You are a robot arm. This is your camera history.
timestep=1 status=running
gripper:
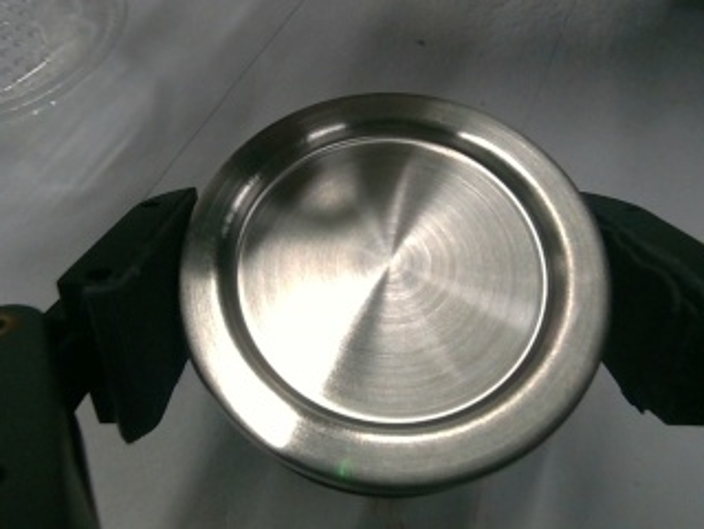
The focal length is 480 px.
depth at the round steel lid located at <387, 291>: 0.077 meters
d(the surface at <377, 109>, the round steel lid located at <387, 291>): 0.035 meters
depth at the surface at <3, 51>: 0.158 meters
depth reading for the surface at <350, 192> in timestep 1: 0.083 meters
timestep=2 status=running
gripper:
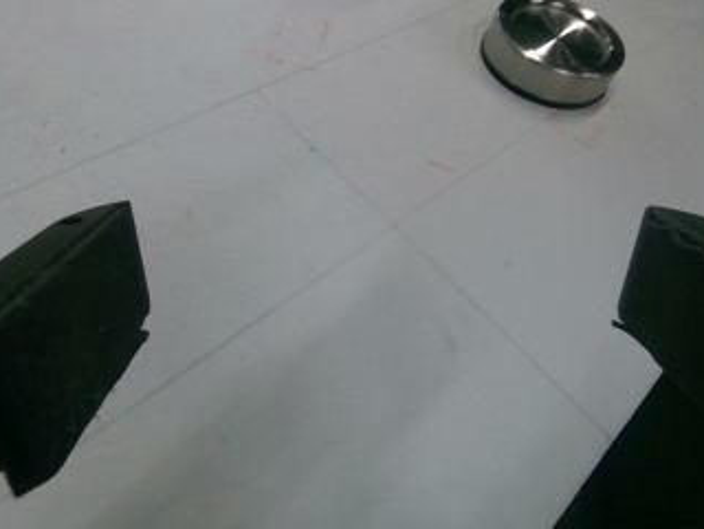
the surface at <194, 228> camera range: 0.176 meters
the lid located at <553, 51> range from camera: 0.241 meters
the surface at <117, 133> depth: 0.191 meters
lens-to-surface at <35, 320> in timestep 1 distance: 0.070 meters
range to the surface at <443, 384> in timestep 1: 0.072 meters
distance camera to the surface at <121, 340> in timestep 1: 0.071 meters
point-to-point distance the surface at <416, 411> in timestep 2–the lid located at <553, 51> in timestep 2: 0.196 meters
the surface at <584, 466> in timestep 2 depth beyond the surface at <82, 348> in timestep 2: 0.087 meters
